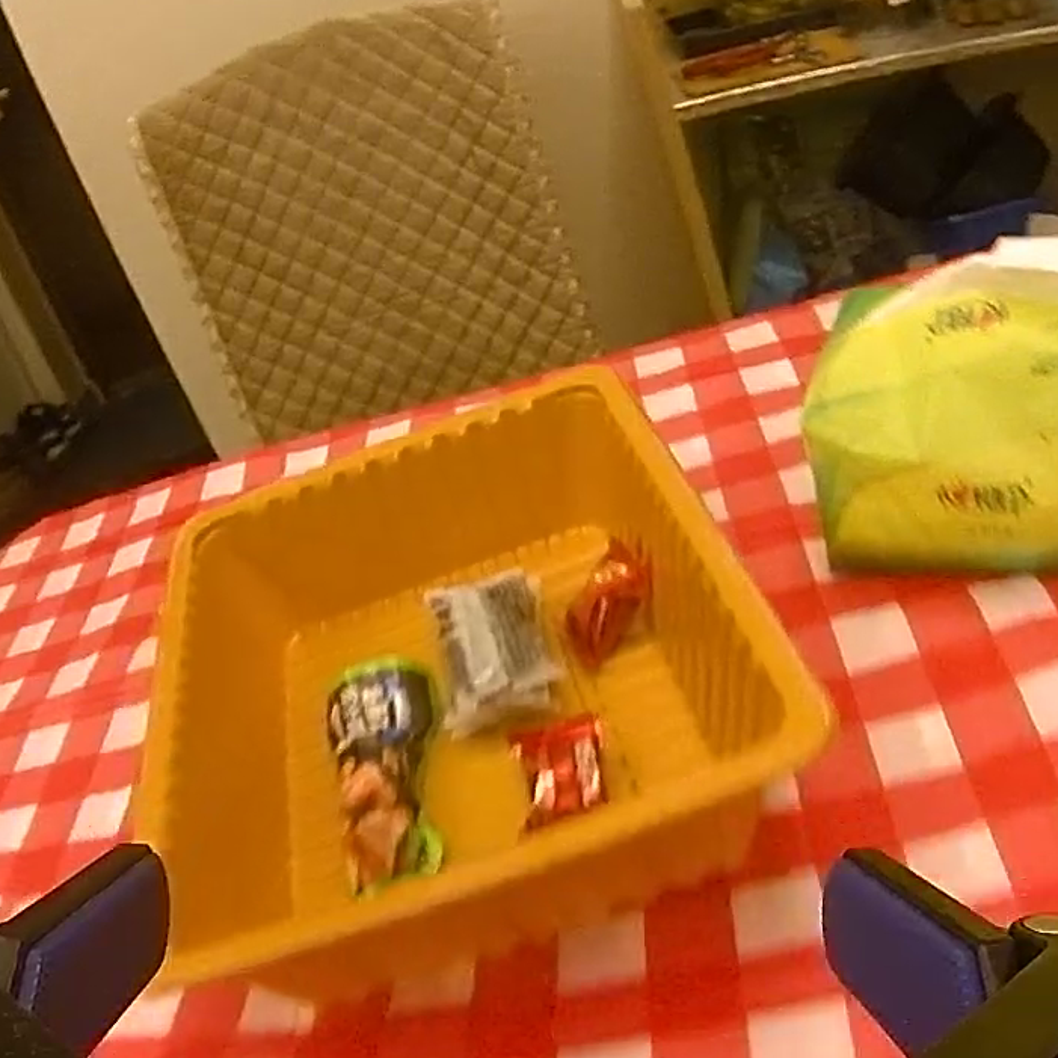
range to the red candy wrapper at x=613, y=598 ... 44.0 centimetres
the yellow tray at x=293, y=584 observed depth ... 52.3 centimetres
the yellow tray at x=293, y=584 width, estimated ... 21.5 centimetres
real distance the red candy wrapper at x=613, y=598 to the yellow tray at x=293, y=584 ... 16.3 centimetres
